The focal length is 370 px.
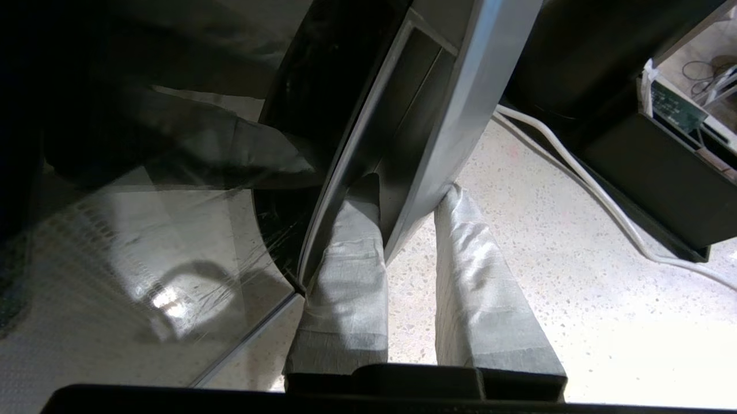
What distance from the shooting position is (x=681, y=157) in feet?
1.09

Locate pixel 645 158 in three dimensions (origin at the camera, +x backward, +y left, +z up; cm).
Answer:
(-35.5, -26.5, 4.7)

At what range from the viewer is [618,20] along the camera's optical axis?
0.35m

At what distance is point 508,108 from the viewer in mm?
402

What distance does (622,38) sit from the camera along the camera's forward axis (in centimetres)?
35.9

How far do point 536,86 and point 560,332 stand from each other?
0.855 ft

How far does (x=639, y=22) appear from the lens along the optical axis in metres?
0.34

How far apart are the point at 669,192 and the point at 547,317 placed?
183 millimetres

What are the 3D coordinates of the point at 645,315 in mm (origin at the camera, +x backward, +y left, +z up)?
(-338, -253, -98)

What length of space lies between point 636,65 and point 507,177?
18.6 centimetres

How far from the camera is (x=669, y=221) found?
37.2cm

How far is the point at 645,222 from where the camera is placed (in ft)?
1.23

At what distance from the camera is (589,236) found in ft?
1.17

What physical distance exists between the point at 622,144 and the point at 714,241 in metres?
0.13

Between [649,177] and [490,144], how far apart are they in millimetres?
155

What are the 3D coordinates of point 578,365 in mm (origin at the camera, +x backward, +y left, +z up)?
(-296, -168, -126)

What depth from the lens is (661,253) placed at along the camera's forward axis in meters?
0.37

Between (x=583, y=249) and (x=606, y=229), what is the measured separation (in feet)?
0.14
